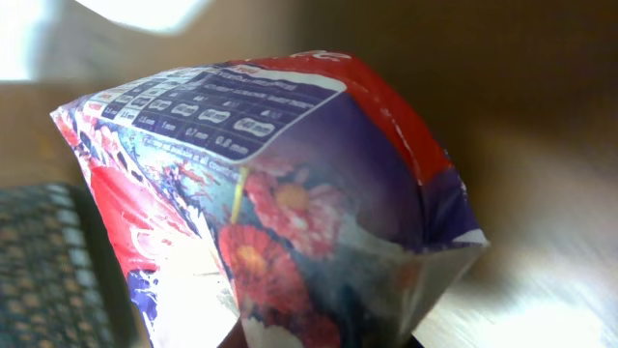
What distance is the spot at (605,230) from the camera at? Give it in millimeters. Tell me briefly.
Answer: In this image, the depth of the spot at (605,230) is roughly 102 millimetres.
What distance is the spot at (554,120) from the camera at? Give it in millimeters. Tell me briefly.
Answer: In this image, the depth of the spot at (554,120) is roughly 105 millimetres.
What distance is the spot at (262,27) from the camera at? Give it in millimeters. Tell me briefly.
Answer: In this image, the depth of the spot at (262,27) is roughly 192 millimetres.
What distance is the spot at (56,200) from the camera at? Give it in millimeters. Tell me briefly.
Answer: In this image, the depth of the spot at (56,200) is roughly 497 millimetres.
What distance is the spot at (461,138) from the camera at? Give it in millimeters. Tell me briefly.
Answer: In this image, the depth of the spot at (461,138) is roughly 127 millimetres.
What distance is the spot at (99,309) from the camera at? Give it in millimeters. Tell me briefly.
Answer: In this image, the depth of the spot at (99,309) is roughly 523 millimetres.
